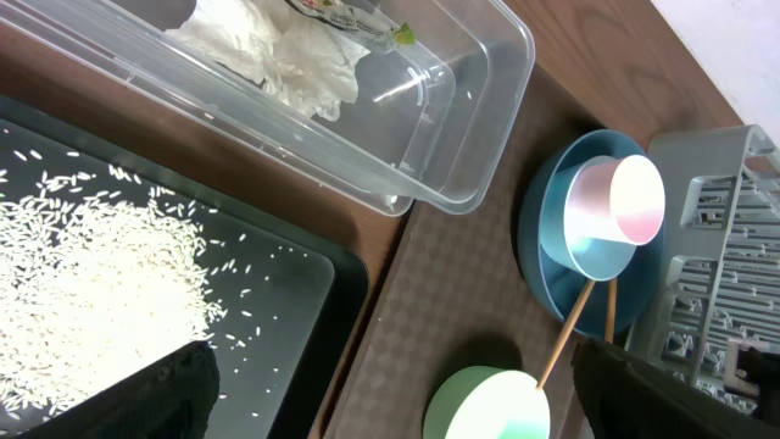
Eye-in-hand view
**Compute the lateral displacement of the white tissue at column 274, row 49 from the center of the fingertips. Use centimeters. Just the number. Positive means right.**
-7.1

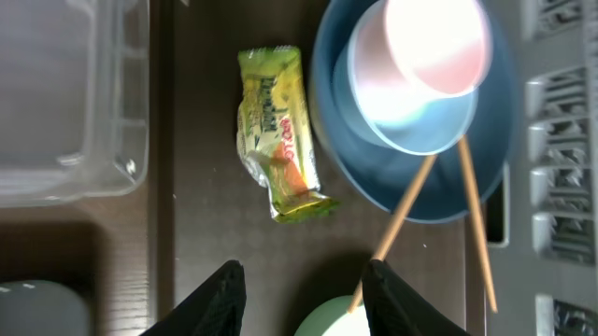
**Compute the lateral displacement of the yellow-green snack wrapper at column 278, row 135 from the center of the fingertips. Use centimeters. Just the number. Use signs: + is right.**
-1.5

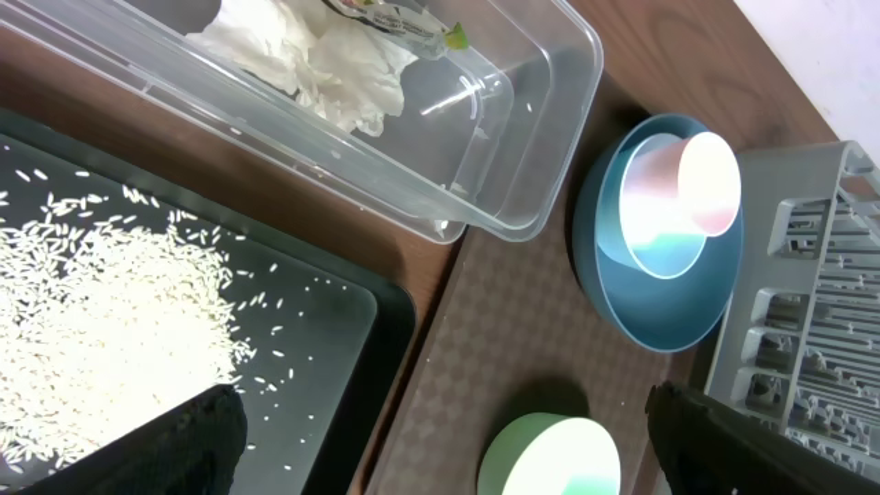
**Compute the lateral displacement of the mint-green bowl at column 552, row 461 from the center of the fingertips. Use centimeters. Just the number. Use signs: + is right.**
+9.2

